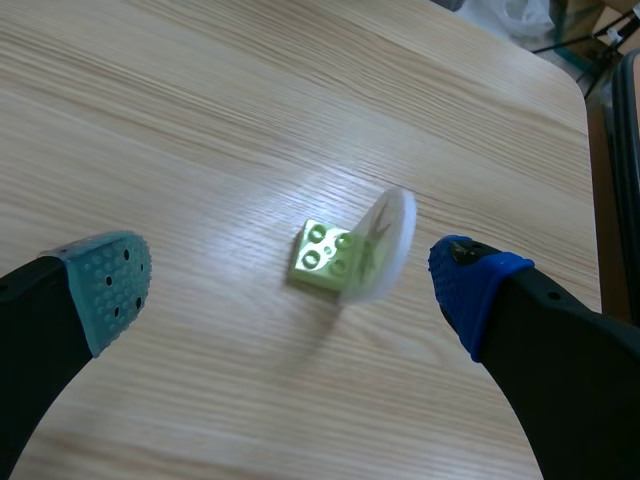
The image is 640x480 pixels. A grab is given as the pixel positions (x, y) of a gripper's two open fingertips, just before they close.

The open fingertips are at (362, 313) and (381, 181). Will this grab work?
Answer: Yes

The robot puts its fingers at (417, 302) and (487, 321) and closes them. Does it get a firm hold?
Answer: No

